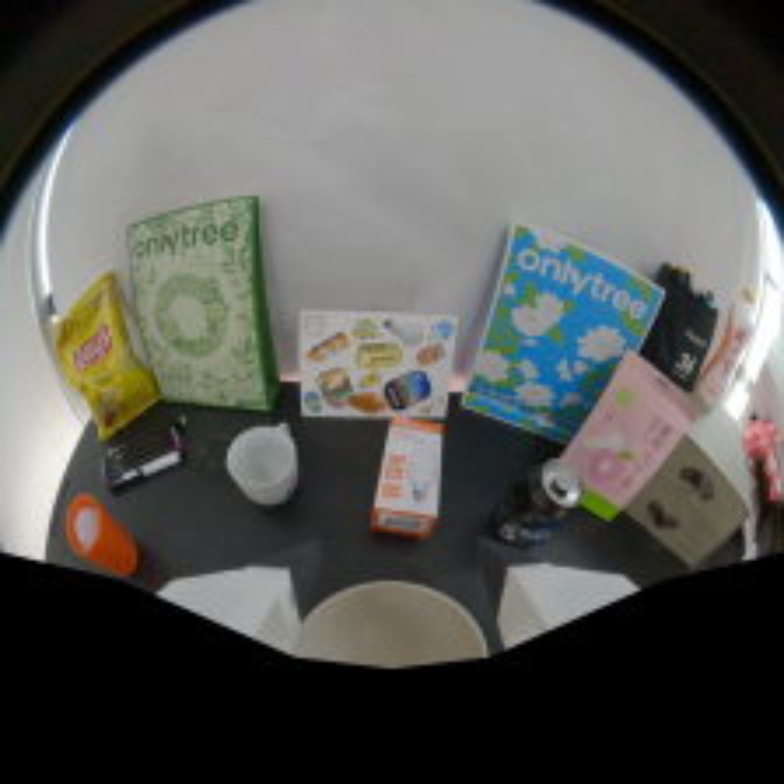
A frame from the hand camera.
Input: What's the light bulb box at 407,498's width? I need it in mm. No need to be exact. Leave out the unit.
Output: 59
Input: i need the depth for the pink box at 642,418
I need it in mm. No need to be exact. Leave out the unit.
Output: 268
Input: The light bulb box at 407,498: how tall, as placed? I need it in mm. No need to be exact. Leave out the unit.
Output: 65
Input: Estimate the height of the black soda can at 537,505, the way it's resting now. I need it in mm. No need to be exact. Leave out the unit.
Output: 109
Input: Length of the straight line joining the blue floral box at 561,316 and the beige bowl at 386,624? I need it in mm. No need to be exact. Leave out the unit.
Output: 379
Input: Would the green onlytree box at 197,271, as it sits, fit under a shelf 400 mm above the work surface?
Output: Yes.
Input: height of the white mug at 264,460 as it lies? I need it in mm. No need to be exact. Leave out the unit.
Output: 70
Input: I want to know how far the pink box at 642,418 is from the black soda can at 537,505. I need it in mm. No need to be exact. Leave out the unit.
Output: 177
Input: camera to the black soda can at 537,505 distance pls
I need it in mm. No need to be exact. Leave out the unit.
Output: 252
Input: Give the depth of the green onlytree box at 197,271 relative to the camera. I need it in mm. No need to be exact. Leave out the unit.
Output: 285
